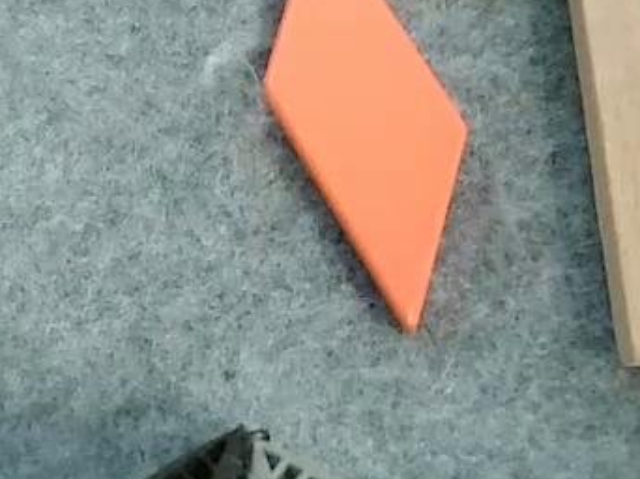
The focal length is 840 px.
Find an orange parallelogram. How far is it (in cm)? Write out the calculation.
Pixel: (377, 131)
Endpoints: (303, 158), (436, 78)
Size in the image = √((436 − 303)² + (158 − 78)²) = 155 px
Actual size ≈ 2.5 cm
Depth = focal length × actual size ÷ size in the image = 840 × 2.5 ÷ 155 = 13.5 cm
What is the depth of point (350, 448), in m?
0.137
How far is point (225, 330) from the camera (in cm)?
14.4
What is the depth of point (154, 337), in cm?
14.6
